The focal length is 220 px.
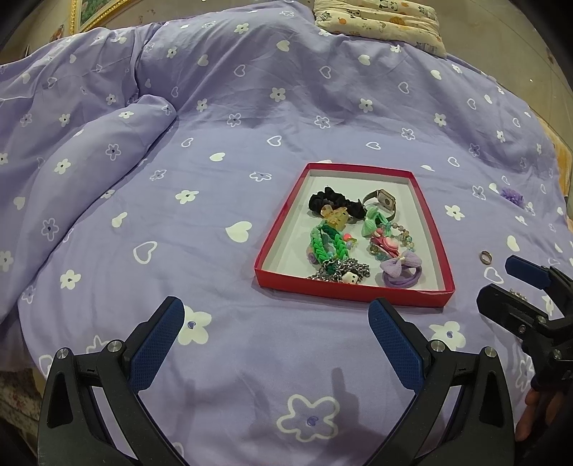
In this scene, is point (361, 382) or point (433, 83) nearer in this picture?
point (361, 382)

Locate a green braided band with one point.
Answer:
(320, 247)

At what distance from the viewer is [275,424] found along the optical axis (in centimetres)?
11.0

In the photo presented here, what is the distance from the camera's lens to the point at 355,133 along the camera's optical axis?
0.496m

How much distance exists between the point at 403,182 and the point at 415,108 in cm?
31.6

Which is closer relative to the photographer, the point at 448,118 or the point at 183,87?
the point at 448,118

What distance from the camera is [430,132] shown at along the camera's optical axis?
469 millimetres

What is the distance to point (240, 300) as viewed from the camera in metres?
0.218

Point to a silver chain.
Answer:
[340, 272]

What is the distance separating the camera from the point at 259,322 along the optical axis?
0.194m

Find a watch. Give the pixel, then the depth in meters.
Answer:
(385, 200), 0.317 meters

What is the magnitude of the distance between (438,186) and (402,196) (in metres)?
0.106

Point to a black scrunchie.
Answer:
[324,200]

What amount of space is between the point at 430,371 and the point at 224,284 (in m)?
0.213

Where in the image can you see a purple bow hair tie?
[397,270]

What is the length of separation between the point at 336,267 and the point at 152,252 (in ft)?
0.778

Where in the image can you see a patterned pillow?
[379, 19]

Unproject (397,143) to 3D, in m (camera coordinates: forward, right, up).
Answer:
(0.466, 0.308, 0.234)

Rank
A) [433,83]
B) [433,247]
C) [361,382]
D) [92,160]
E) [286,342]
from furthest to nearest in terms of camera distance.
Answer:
[433,83] > [92,160] > [433,247] > [286,342] > [361,382]

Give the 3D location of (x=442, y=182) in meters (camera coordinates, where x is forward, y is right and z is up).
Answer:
(0.361, 0.352, 0.112)

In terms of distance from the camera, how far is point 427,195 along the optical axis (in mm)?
342

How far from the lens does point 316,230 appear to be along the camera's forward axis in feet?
0.866

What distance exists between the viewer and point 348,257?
23.9cm
